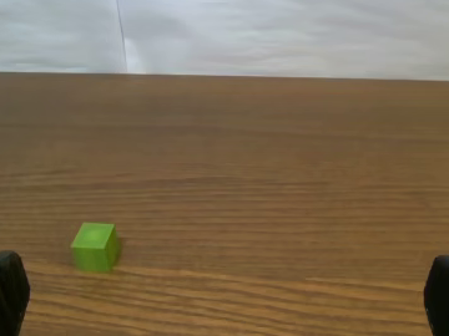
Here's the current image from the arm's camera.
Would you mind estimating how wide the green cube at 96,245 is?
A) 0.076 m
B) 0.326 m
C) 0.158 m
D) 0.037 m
D)
